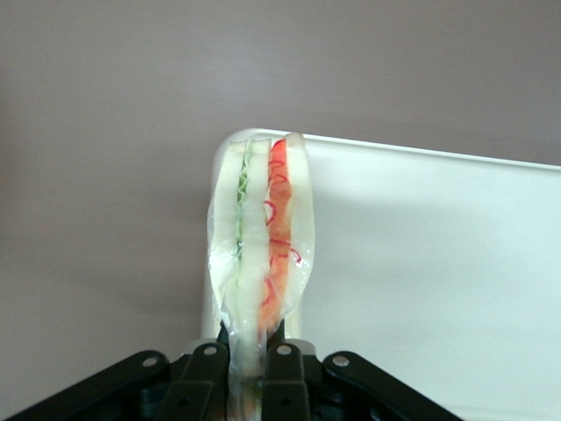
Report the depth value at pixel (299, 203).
15 cm.
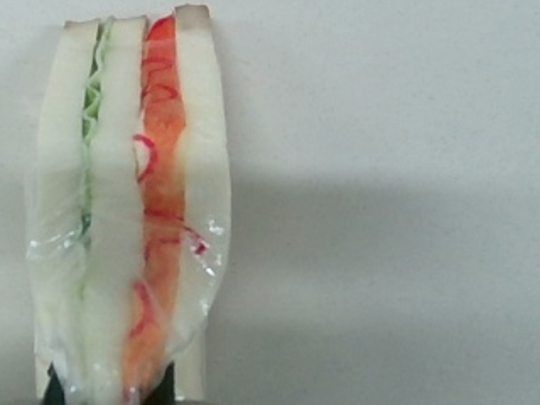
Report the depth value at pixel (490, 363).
26 cm.
